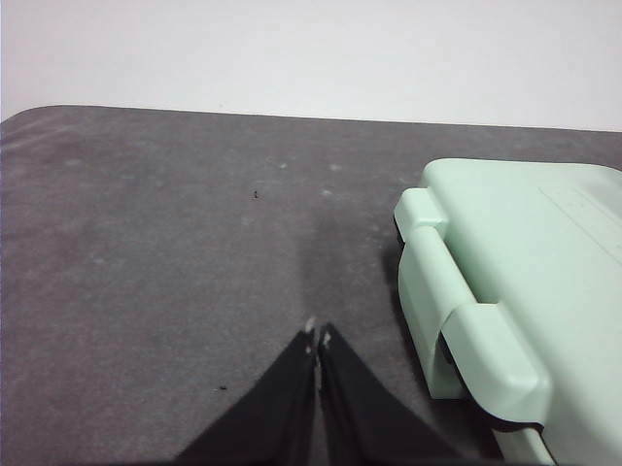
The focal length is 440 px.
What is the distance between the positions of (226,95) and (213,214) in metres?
0.318

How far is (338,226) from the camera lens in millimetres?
412

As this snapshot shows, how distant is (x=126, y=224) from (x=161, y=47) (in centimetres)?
35.3

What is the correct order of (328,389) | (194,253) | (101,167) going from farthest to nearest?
(101,167) → (194,253) → (328,389)

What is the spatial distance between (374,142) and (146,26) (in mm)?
352

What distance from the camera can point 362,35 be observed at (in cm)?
63.9

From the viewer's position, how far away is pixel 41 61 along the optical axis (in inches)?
24.42

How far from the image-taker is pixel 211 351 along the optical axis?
0.898ft

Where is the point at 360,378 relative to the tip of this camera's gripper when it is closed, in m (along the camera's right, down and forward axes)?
(0.008, 0.002, -0.045)

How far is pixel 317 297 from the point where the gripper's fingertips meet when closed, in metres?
0.194

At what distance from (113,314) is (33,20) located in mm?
516

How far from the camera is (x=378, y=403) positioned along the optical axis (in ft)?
0.260

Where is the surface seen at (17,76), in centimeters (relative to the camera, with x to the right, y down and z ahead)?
(-42.6, -22.4, 62.7)

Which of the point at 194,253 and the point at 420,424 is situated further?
the point at 194,253

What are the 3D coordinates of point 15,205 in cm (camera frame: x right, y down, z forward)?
(-27.4, -2.5, 40.1)

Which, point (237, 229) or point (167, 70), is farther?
point (167, 70)

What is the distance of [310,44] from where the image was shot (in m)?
0.640

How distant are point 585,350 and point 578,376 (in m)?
0.014

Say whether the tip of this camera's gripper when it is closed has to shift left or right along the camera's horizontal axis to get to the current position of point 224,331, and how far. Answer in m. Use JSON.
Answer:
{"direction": "left", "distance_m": 0.062}

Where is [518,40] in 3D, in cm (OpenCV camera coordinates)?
(29.7, -28.7, 65.8)

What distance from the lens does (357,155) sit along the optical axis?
566 mm

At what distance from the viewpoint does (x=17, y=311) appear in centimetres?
29.1

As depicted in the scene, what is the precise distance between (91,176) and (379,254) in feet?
1.018

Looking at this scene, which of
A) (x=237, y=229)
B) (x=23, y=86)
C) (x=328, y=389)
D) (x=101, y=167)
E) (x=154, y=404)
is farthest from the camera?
(x=23, y=86)

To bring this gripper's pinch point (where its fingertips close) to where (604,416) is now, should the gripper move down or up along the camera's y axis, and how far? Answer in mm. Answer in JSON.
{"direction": "down", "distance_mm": 36}

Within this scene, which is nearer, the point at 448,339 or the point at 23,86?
the point at 448,339

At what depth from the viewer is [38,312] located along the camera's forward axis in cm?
29.1
